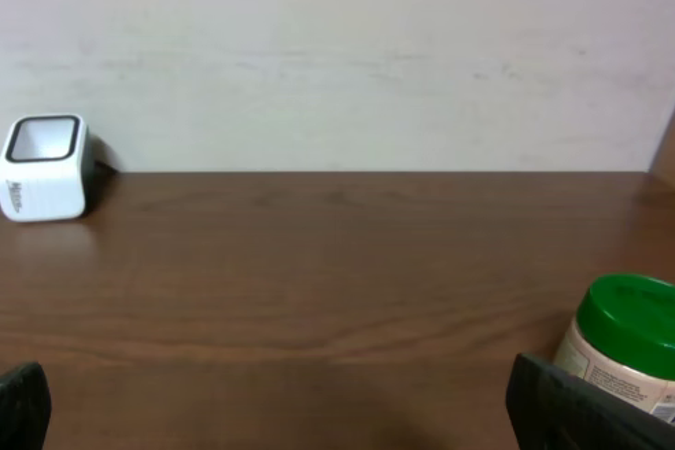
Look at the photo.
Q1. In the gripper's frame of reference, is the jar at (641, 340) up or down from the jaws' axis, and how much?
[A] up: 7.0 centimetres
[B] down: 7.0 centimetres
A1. [B] down: 7.0 centimetres

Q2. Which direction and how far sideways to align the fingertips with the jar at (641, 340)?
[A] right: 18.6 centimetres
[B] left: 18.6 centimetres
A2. [A] right: 18.6 centimetres

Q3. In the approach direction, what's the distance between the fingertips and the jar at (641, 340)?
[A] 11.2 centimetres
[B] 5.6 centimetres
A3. [A] 11.2 centimetres

